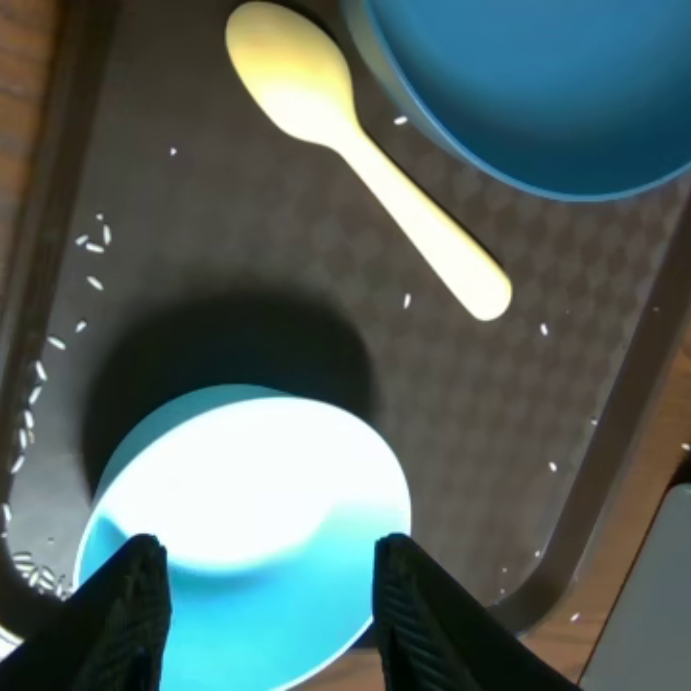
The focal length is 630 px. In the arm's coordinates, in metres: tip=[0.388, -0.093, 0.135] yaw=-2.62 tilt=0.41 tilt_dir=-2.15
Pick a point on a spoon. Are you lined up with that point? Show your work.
Spoon: at (286, 56)
Spot straight below the gripper: (117, 341)
Error right in the image ≈ 0.060 m
Error up in the image ≈ 0.096 m
Image right, in the arm's axes = (cos(yaw), sin(yaw)) = (cos(-2.62), sin(-2.62)) = (-0.867, -0.498)
Image up, in the arm's axes = (-sin(yaw), cos(yaw)) = (0.498, -0.867)
Move = error right × image right + error up × image up = 0.060 × (-0.867, -0.498) + 0.096 × (0.498, -0.867) = (-0.004, -0.113) m
Target = tip + move = (0.388, -0.093) + (-0.004, -0.113) = (0.384, -0.206) m
Length of the move = √((-0.004)² + (-0.113)²) = 0.113 m
Lined up (within 0.02 m)? 0.113 ≥ 0.02, so no
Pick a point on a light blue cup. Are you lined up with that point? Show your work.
Light blue cup: at (269, 511)
Spot straight below the gripper: (117, 341)
Error right in the image ≈ 0.059 m
Error up in the image ≈ -0.079 m
Image right, in the arm's axes = (cos(yaw), sin(yaw)) = (cos(-2.62), sin(-2.62)) = (-0.867, -0.498)
Image up, in the arm's axes = (-sin(yaw), cos(yaw)) = (0.498, -0.867)
Move = error right × image right + error up × image up = 0.059 × (-0.867, -0.498) + (-0.079) × (0.498, -0.867) = (-0.090, 0.039) m
Target = tip + move = (0.388, -0.093) + (-0.090, 0.039) = (0.298, -0.054) m
Length of the move = √((-0.090)² + 0.039²) = 0.098 m
Lined up (within 0.02 m)? 0.098 ≥ 0.02, so no
